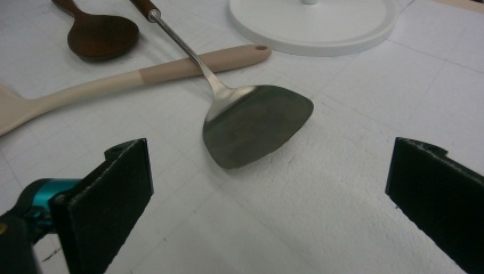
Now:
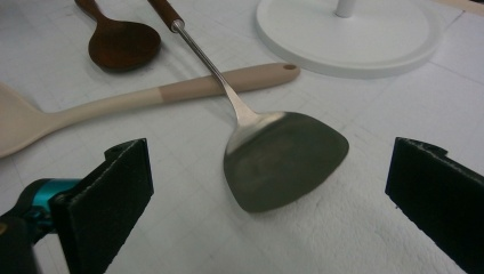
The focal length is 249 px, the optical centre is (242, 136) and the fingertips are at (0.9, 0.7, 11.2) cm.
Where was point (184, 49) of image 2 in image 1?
[162, 39]
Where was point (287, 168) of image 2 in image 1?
[260, 131]
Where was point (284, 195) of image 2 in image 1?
[259, 154]
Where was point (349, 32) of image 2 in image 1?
[315, 17]
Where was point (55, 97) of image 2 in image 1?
[36, 86]
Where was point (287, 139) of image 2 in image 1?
[260, 107]
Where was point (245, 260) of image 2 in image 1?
[226, 212]
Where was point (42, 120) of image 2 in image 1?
[24, 106]
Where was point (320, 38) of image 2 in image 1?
[288, 22]
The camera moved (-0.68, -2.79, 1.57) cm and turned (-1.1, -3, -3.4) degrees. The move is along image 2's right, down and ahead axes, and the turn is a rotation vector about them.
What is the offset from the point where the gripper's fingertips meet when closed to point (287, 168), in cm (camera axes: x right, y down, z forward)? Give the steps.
Match in image 1: (260, 131)
Lens distortion: small
Corrected for the turn = (260, 131) rotated by (1.1, 3, 3.4) degrees = (274, 128)
Shift in y = 128 - 168 = -40 px
Pixels from centre = 128 - 136 = -8 px
Depth = (focal length × move down - pixels from centre × move ahead) / shift = (249 × (-2.79) - (-8) × 1.57) / (-40) = (-694.71 - (-12.56)) / (-40) = -682.15 / (-40) = 17.1 cm
Right of the camera = (x - centre x) × depth / focal length = (287 - 242) × 17.1 / 249 = 3.1 cm
Down from the camera = (y - centre y) × depth / focal length = (168 - 136) × 17.1 / 249 = 2.2 cm
Offset = (right, down, depth) - fingertips = (3.1, 2.2, 17.1) - (0.9, 0.7, 11.2) = (2.2, 1.5, 5.9) cm
If I closed now, would that point be between the fingertips? no
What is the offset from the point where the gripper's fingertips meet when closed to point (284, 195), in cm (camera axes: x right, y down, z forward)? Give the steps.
Match in image 1: (259, 154)
Lens distortion: small
Corrected for the turn = (259, 154) rotated by (1.1, 3, 3.4) degrees = (271, 151)
Shift in y = 151 - 195 = -44 px
Pixels from centre = 151 - 136 = 15 px
Depth = (focal length × move down - pixels from centre × move ahead) / shift = (249 × (-2.79) - 15 × 1.57) / (-44) = (-694.71 - 23.55) / (-44) = -718.26 / (-44) = 16.3 cm
Right of the camera = (x - centre x) × depth / focal length = (284 - 242) × 16.3 / 249 = 2.7 cm
Down from the camera = (y - centre y) × depth / focal length = (195 - 136) × 16.3 / 249 = 3.9 cm
Offset = (right, down, depth) - fingertips = (2.7, 3.9, 16.3) - (0.9, 0.7, 11.2) = (1.8, 3.2, 5.1) cm
If I closed now, would that point be between the fingertips? no
